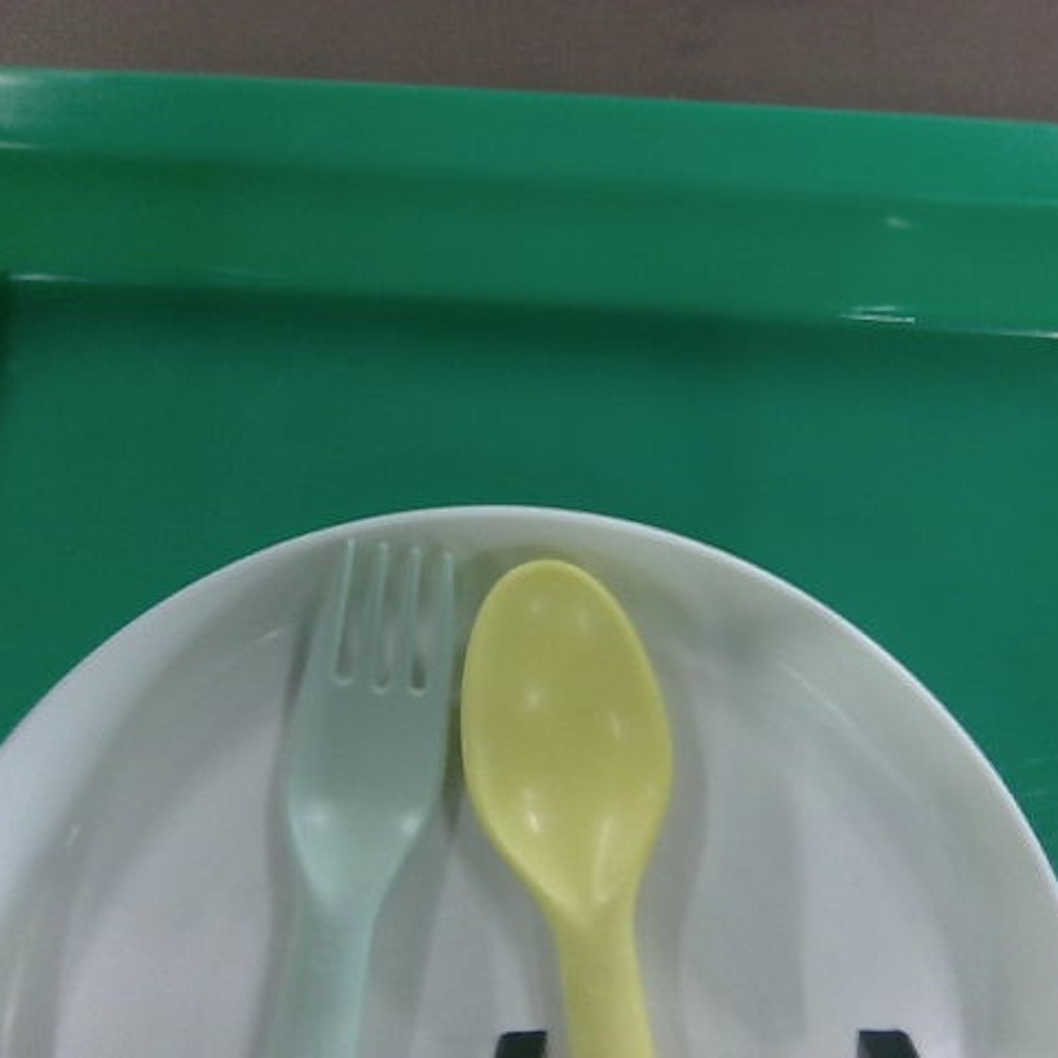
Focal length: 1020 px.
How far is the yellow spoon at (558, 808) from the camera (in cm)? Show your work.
Actual size ≈ 3.1 cm
Endpoints: (472, 808), (666, 808)
Size in pixels = 666 - 472 = 194 px
Depth = focal length · actual size / size in pixels = 1020 · 3.1 / 194 = 16.3 cm
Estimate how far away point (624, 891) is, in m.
0.163
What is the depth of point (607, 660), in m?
0.166
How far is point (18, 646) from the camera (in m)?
0.180
